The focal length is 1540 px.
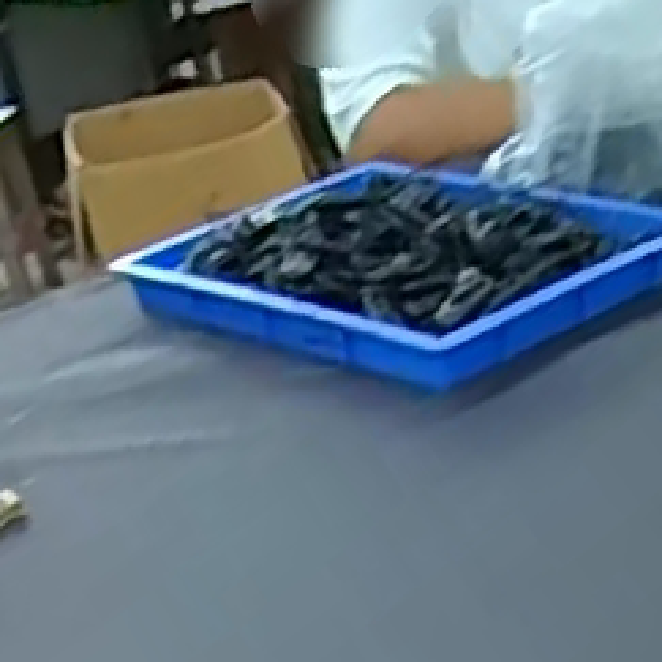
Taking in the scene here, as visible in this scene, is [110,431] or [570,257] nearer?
[110,431]

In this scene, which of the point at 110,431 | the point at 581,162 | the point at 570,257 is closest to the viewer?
the point at 110,431

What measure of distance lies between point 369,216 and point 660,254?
0.20m

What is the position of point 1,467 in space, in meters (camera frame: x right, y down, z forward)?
(-0.192, 0.079, 0.893)

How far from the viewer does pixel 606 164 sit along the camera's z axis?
3.766 feet

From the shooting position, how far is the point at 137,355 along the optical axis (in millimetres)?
1049

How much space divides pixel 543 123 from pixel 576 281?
0.20 metres

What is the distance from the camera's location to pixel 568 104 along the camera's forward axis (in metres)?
1.17

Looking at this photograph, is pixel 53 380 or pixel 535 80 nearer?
pixel 53 380

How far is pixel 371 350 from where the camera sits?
0.97m

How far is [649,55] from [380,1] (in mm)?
558

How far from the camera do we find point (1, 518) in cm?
84.2

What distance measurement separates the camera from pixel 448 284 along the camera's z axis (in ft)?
3.30

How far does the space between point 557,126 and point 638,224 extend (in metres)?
0.12

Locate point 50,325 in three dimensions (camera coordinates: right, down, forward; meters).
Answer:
(-0.209, -0.004, 1.150)

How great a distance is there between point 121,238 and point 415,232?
5.455ft

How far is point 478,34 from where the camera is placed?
1504mm

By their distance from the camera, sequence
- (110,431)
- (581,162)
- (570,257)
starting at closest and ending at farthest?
(110,431) → (570,257) → (581,162)

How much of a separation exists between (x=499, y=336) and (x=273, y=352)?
6.06 inches

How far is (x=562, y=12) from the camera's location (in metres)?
1.17

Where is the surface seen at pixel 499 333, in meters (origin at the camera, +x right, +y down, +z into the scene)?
(0.105, 0.002, 0.962)

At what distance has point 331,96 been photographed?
1.49 meters

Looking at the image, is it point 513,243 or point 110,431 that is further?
point 513,243
